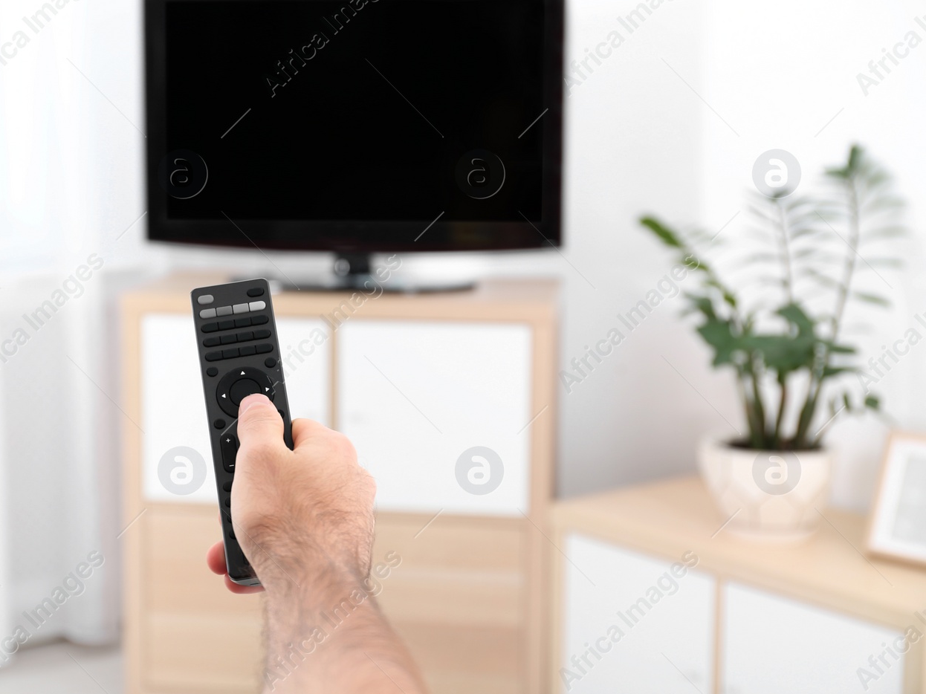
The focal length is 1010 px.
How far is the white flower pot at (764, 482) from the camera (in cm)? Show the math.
Endpoints: (699, 464), (832, 464)
Physical size ≈ 21.2 cm
Size in the image = 832 - 699 = 133 px
Distance from the camera = focal length · physical size / size in the image = 1010 · 21.2 / 133 = 161.0 cm
